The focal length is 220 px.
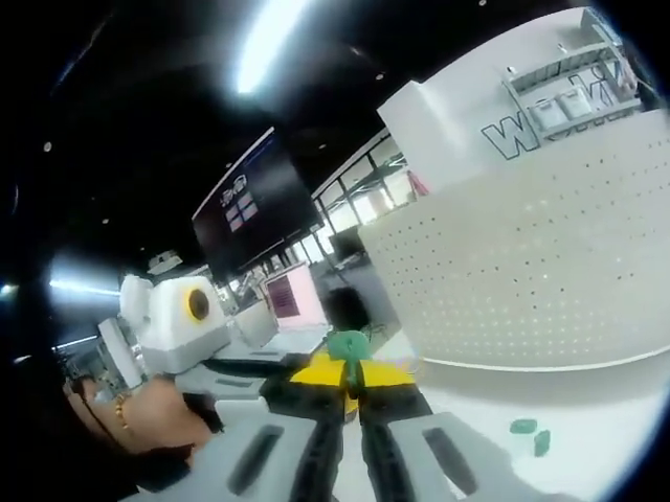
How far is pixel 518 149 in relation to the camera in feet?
5.594

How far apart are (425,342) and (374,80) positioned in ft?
9.033

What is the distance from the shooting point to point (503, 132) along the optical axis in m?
1.754

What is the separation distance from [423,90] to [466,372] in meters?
3.042

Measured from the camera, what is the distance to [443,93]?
2.029 metres

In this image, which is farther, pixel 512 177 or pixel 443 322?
pixel 443 322

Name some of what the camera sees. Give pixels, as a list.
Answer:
- table (586, 460)

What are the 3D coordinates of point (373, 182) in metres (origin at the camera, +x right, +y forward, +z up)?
(0.483, 4.214, 1.478)

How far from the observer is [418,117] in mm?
2265

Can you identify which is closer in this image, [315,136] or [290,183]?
[290,183]

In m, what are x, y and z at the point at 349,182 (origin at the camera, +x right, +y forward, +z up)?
(0.007, 4.704, 1.643)

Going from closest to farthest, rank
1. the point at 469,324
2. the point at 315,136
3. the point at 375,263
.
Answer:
the point at 469,324
the point at 375,263
the point at 315,136

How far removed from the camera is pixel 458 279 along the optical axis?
1.127 ft

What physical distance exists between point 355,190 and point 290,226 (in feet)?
14.000

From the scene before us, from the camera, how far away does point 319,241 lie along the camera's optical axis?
6260mm

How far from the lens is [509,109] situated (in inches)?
60.83

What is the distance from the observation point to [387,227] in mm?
417

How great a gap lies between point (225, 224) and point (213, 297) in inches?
27.10
